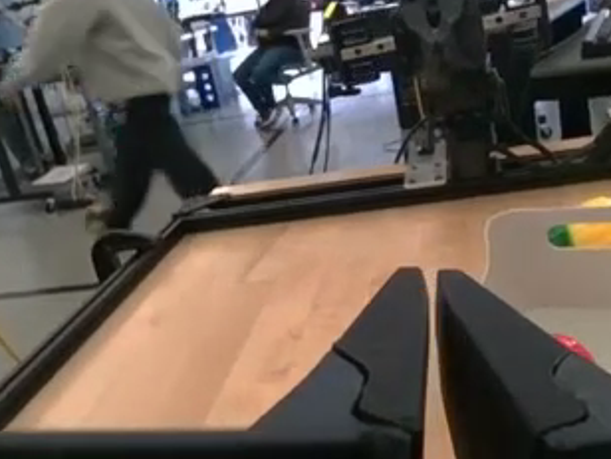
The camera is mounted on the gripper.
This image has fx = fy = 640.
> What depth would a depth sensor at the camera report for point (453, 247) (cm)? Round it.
61 cm
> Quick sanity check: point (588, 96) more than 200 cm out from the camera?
no
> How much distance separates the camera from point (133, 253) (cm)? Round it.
73 cm
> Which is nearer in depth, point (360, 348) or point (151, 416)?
point (360, 348)
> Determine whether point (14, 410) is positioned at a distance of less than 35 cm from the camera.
no
